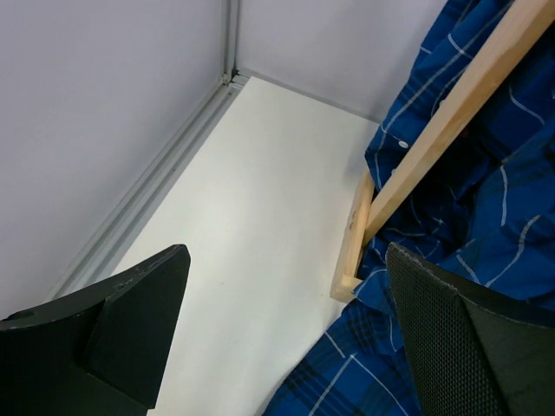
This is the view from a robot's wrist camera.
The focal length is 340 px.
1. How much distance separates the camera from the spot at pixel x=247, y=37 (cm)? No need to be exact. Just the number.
69
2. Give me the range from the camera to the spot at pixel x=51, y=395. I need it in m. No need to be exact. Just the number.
0.07
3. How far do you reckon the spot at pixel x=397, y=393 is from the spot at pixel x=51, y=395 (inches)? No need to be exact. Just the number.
17
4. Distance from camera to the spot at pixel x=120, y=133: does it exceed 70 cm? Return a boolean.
false
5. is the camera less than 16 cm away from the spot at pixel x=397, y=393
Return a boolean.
false
